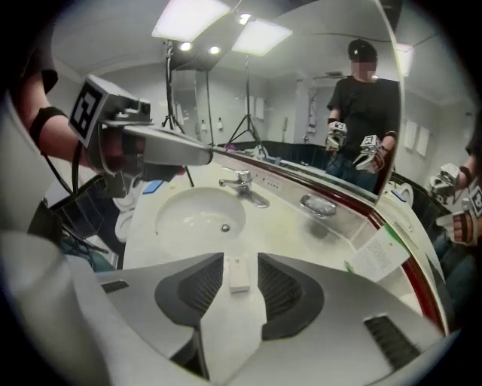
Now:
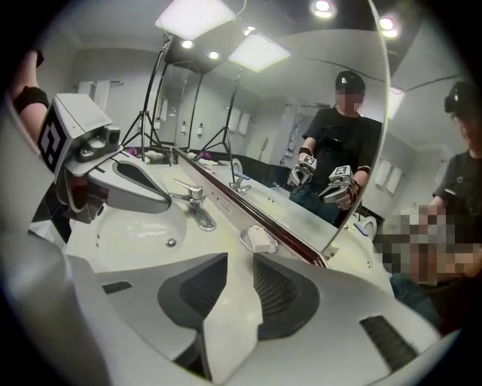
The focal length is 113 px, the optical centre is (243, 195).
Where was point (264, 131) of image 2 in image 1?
[282, 111]
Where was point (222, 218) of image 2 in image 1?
[272, 196]
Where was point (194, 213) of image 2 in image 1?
[246, 195]
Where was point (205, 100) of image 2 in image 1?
[217, 95]
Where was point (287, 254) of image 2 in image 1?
[343, 214]
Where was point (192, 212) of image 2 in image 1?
[243, 194]
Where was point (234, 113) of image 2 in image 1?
[248, 100]
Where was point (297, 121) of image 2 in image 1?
[312, 95]
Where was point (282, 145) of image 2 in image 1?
[303, 122]
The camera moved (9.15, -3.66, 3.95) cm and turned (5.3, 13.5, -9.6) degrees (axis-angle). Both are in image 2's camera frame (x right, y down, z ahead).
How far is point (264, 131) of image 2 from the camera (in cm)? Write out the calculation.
Same point in image 1: (282, 111)
Lens distortion: too large to triangulate
Depth by eye ~ 186.4 cm
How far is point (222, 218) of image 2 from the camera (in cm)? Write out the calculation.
Same point in image 1: (272, 196)
Lens distortion: small
Corrected for the turn = (272, 196) rotated by (-5.3, -13.5, 9.6) degrees = (244, 209)
Disparity in x = 244 - 222 = 22 px
Pixels from centre = 244 - 243 = 1 px
Depth = (focal length * move right - pixels from centre * move ahead) / disparity = (113 * 9.15 - 1 * 3.95) / 22 = (1033.95 - 3.95) / 22 = 1030 / 22 = 46.8 cm
